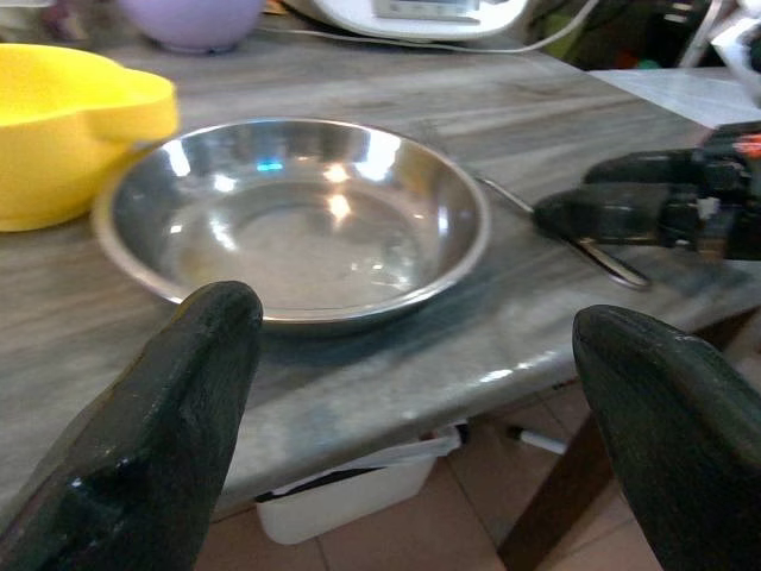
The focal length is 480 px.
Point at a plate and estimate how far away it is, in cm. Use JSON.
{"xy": [291, 219], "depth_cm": 23.9}
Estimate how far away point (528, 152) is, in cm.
34.3
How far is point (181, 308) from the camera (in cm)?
8.6
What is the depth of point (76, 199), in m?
0.208
